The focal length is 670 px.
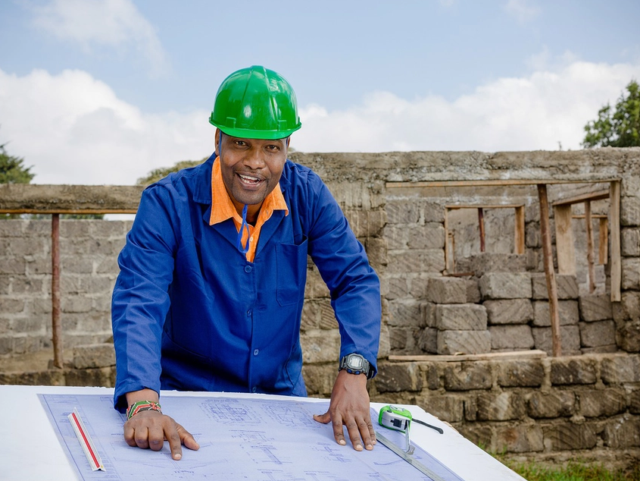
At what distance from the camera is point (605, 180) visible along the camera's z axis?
5.02 metres

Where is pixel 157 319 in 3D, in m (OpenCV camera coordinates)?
(-0.51, 0.24, 2.05)

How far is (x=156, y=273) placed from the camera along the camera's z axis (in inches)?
82.9

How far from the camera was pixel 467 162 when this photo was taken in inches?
194

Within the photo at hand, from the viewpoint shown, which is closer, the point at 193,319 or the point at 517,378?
the point at 193,319

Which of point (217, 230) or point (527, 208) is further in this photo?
point (527, 208)

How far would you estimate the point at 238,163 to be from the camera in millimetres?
2198

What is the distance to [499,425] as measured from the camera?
494 centimetres

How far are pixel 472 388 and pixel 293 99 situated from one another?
332 cm

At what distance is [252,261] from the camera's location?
2.32m

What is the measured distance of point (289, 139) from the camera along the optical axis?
2323mm

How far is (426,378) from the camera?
4850 millimetres

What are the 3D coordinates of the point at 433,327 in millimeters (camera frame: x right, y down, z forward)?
(1436, 1097, 8449)

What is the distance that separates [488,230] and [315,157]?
23.3ft

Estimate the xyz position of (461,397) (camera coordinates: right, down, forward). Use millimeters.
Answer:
(1036, 1145, 4892)

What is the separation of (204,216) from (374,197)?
268 cm

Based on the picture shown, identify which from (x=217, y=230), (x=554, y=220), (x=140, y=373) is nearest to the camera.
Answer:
(x=140, y=373)

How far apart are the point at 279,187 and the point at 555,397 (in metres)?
3.48

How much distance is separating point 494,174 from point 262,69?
314 centimetres

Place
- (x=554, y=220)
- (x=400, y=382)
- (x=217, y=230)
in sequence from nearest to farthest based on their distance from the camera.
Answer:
(x=217, y=230) < (x=400, y=382) < (x=554, y=220)

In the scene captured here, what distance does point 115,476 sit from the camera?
59.6 inches

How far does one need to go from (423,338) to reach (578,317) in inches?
75.2
